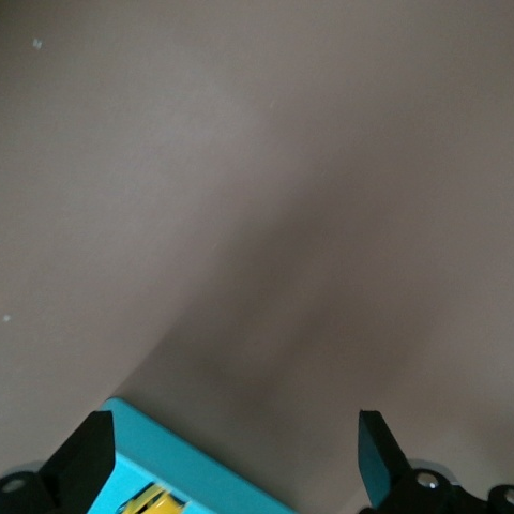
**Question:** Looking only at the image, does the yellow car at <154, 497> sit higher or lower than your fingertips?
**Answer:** lower

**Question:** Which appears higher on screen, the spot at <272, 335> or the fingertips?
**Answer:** the spot at <272, 335>

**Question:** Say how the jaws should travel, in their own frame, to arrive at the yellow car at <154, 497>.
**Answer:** 11.9 cm left, 24.4 cm down and 30.2 cm forward

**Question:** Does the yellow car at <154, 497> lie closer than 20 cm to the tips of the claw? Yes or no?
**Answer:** no

